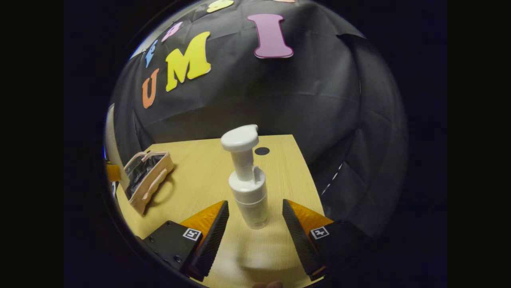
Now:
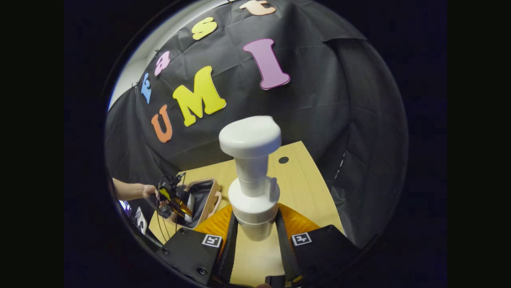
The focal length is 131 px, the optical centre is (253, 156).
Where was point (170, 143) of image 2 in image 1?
[150, 110]
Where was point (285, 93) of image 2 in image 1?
[285, 72]
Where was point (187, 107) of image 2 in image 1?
[174, 70]
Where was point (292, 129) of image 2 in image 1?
[285, 116]
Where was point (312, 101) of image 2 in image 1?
[316, 85]
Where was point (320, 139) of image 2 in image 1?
[318, 137]
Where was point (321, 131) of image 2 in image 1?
[320, 124]
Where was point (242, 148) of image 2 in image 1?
moved
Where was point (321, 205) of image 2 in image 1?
hidden
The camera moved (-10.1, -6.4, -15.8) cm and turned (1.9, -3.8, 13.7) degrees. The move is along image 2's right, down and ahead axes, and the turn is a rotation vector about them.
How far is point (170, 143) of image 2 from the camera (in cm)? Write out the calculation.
In image 1: (150, 110)
Lens distortion: too large to triangulate
Depth ~ 84.9 cm
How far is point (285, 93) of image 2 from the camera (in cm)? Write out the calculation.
In image 1: (285, 72)
Lens distortion: too large to triangulate
Depth ~ 61.2 cm
